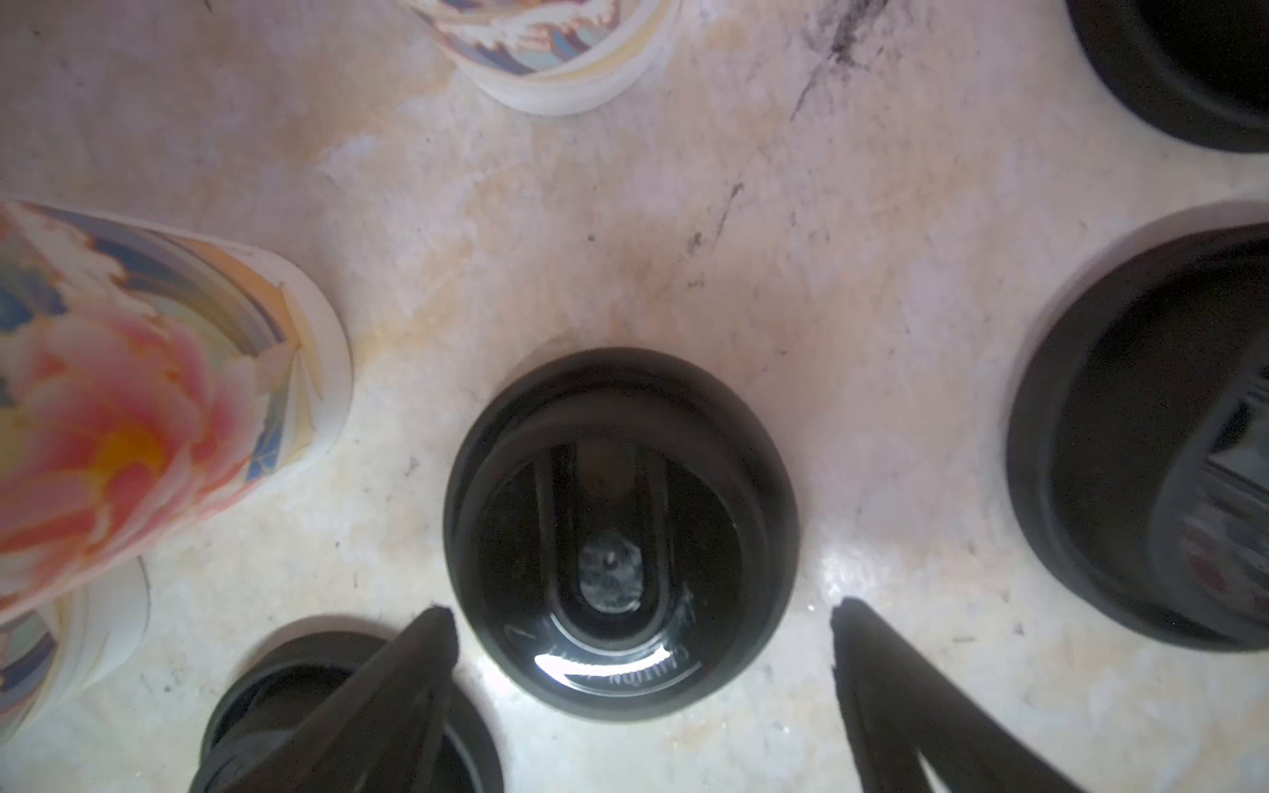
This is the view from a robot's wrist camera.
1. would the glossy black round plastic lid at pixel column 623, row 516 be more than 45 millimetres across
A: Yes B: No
A
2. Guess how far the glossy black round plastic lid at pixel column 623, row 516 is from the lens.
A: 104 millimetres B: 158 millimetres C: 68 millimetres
A
